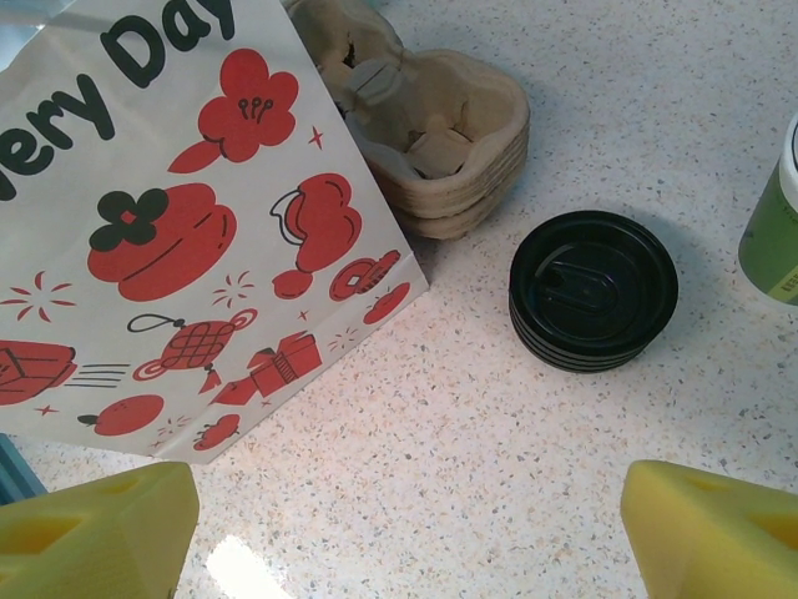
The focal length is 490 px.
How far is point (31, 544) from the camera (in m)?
0.071
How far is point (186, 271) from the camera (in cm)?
21.1
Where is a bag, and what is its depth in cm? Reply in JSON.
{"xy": [203, 243], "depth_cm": 20.6}
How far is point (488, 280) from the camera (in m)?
0.352
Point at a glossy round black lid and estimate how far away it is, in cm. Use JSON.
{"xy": [594, 283], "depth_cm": 28.8}
